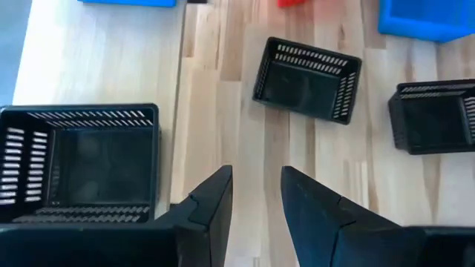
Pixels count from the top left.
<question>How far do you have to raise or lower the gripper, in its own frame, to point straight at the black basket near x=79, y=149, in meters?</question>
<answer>down by 0.050 meters</answer>
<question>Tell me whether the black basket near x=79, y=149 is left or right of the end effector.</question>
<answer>left</answer>
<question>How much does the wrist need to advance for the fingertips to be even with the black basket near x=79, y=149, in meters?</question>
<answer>0.149 meters</answer>
